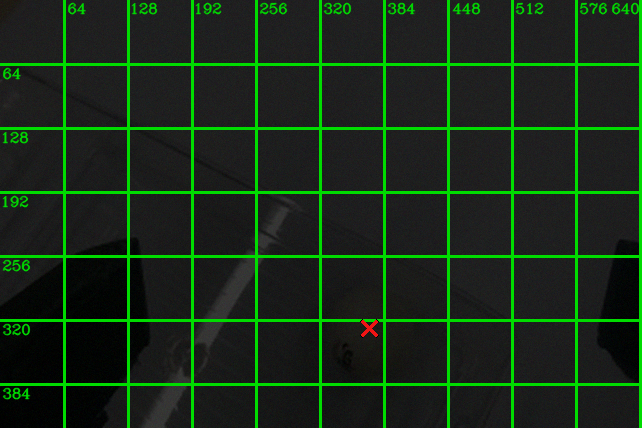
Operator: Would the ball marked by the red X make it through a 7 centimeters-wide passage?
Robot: Yes.
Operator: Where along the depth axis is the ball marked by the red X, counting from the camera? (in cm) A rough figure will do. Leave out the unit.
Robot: 20
